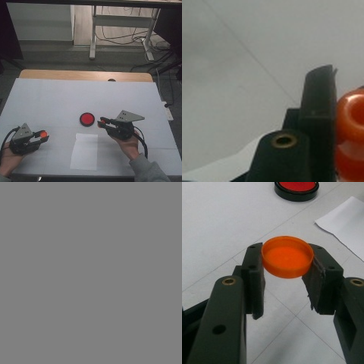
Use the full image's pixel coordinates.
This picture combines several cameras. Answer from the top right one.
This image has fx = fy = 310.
quick q: point (191, 35) under 0.57 m from the cam? (Y/N)
Y
Along the viewing direction, how far away is point (300, 27)? Answer in a sentence.
From where the picture was taken, point (300, 27) is about 0.342 m away.
Checking: how far is point (321, 26) from my camera right now? Tell me briefly.
The scene depth at point (321, 26) is 0.336 m.
How much distance lies between point (304, 50) and point (300, 27), point to point? Tell me briefly.
The distance from point (304, 50) to point (300, 27) is 0.044 m.
Taking depth into account, what's the distance between point (209, 116) and point (321, 26)? Tell me briefly.
From point (209, 116) to point (321, 26) it is 0.153 m.
Give the 3D distance separating point (301, 83) and point (222, 70). Answer in a sentence.
The vector from point (301, 83) to point (222, 70) has a length of 0.081 m.
